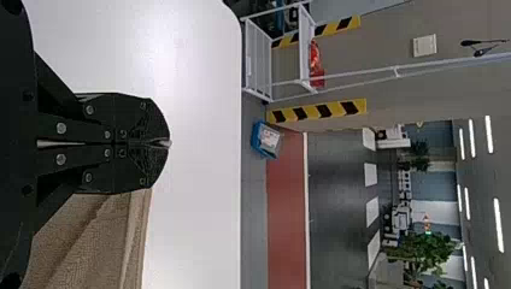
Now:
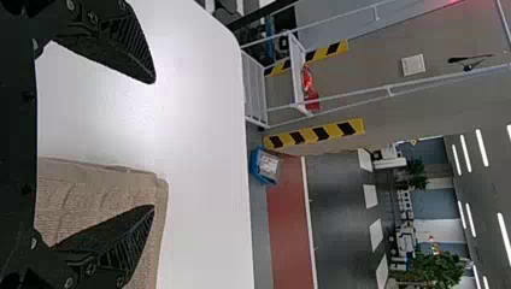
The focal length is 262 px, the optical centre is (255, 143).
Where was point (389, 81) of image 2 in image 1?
[398, 61]
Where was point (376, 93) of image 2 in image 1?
[381, 73]
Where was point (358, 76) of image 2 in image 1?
[367, 54]
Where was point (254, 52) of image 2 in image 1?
[264, 21]
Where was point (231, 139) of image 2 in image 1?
[226, 118]
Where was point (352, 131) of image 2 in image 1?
[355, 111]
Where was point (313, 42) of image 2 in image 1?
[326, 15]
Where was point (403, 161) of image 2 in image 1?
[407, 143]
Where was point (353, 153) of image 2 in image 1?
[357, 131]
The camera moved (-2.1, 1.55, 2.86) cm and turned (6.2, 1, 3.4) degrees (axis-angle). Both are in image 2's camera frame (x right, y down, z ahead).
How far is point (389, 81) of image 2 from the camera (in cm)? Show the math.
In image 1: (398, 61)
Lens distortion: small
Without the rotation = (398, 61) rotated by (-6.2, -1, -3.4) degrees = (384, 84)
Disparity in x = 384 − 389 = -5 px, too small to triangulate
Depth ≈ 174.4 cm
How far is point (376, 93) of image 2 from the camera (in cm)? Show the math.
In image 1: (381, 73)
Lens distortion: small
Without the rotation = (381, 73) rotated by (-6.2, -1, -3.4) degrees = (369, 96)
Disparity in x = 369 − 376 = -7 px, too small to triangulate
Depth ≈ 174.2 cm
